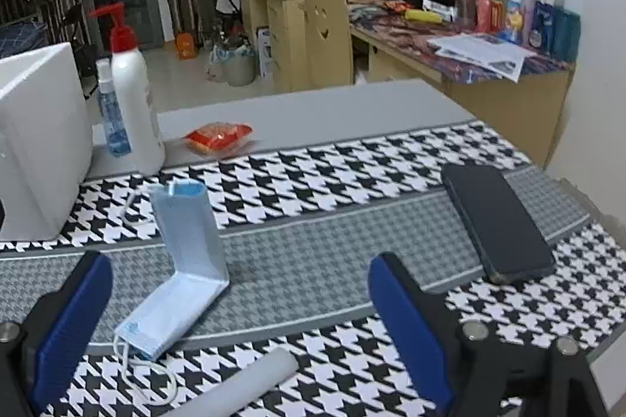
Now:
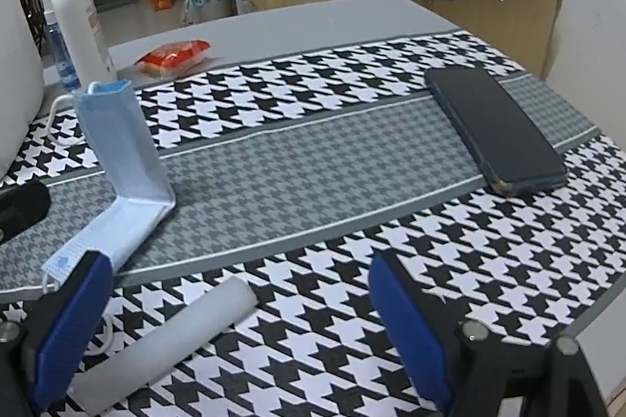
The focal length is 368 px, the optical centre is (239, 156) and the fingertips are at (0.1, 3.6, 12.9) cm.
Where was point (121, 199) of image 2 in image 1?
[180, 274]
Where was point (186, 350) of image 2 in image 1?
[239, 404]
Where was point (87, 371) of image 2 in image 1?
out of view
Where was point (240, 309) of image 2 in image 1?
[283, 373]
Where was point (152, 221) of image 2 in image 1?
[210, 297]
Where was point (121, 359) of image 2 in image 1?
[184, 410]
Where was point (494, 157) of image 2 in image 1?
[493, 251]
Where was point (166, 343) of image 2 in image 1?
[223, 397]
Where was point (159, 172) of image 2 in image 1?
[219, 257]
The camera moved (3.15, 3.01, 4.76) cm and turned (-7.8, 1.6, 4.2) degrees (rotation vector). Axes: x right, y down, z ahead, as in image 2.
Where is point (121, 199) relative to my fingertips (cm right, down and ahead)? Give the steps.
Same point in image 1: (180, 274)
Lens distortion: small
Without the rotation = (180, 274) rotated by (7.8, -1.6, -4.2) degrees = (178, 225)
Parallax in x = 178 - 121 = 57 px
Pixels from centre = 178 - 239 = -61 px
Depth = (focal length · move right - pixels from centre · move ahead) / parallax = (368 · 3.15 - (-61) · 4.76) / 57 = (1159.2 - (-290.36)) / 57 = 1449.56 / 57 = 25.4 cm
Right of the camera ≈ -8.5 cm
Down from the camera ≈ 3.2 cm
From the fingertips = (right, down, depth) - fingertips = (-8.5, 3.2, 25.4) - (0.1, 3.6, 12.9) = (-8.6, -0.4, 12.5) cm
Between the fingers? no
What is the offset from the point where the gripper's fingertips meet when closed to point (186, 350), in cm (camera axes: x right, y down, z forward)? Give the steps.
Same point in image 1: (239, 404)
Lens distortion: too large to triangulate
Depth ≈ 15.9 cm
Right of the camera ≈ -2.6 cm
Down from the camera ≈ 9.5 cm
From the fingertips = (right, down, depth) - fingertips = (-2.6, 9.5, 15.9) - (0.1, 3.6, 12.9) = (-2.7, 5.9, 3.0) cm
Between the fingers? no
